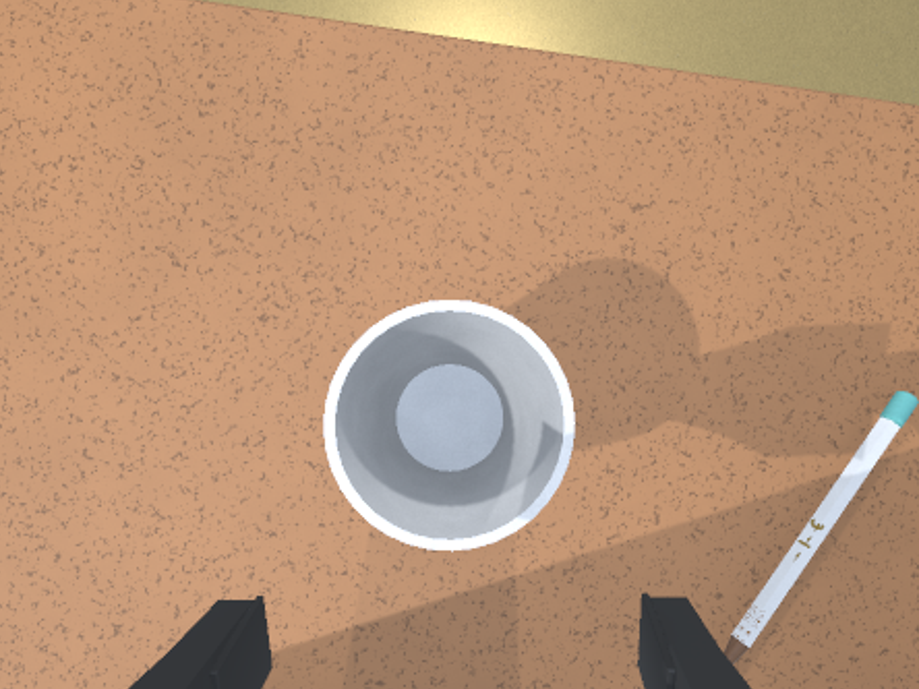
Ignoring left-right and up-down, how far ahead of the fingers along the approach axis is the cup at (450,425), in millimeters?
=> About 143mm, forward only.
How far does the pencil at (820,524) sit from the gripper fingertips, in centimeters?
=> 20.1cm.
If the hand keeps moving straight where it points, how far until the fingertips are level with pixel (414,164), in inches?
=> Around 7.0in forward.
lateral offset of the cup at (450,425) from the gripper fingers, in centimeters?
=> 1.2cm left to line up with the cup at (450,425).
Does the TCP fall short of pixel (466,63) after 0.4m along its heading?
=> No
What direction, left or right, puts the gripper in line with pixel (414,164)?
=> Left, as far as I can tell.
